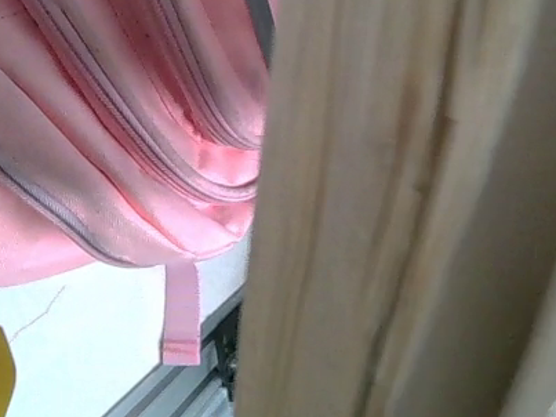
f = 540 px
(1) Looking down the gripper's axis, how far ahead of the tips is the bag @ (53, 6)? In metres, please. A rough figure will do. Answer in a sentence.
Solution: The remaining forward travel before the fingers are even with the bag @ (53, 6) is 0.11 m.
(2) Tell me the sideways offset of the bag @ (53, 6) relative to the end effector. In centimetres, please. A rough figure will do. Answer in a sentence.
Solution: Lining my fingers up with the bag @ (53, 6) takes a sideways move of 8 cm to the left.
